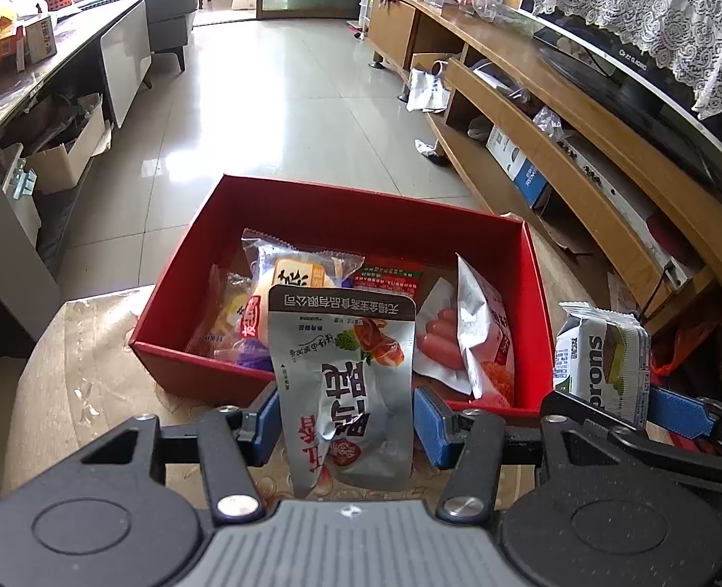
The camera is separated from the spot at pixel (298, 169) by 90 centimeters.
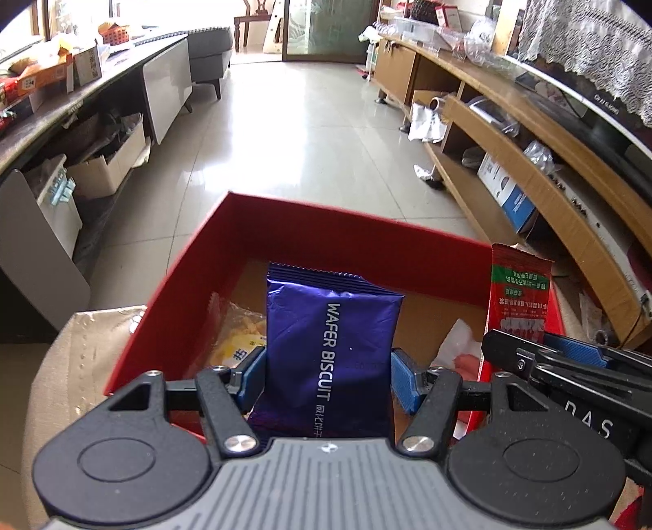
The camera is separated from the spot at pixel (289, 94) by 131 centimeters.
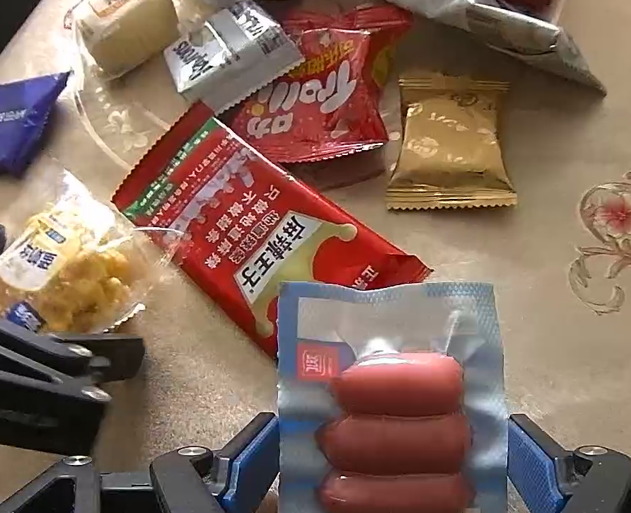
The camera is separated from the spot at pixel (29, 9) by 54 centimeters.
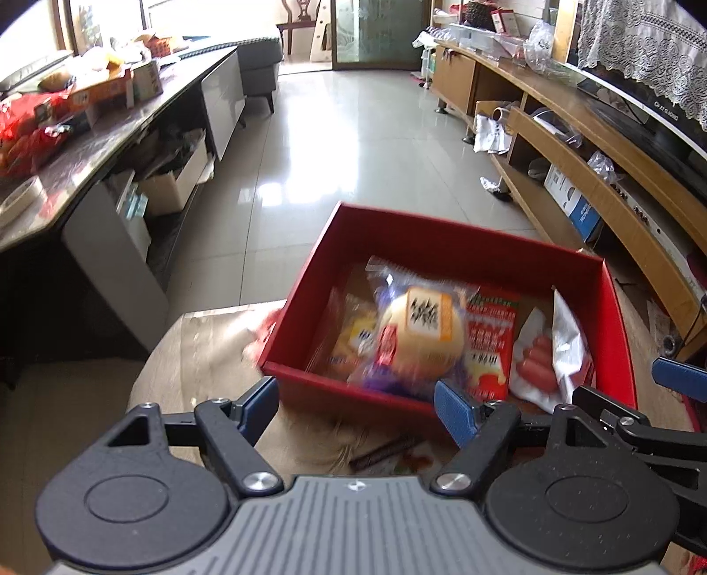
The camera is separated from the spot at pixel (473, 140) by 114 centimeters.
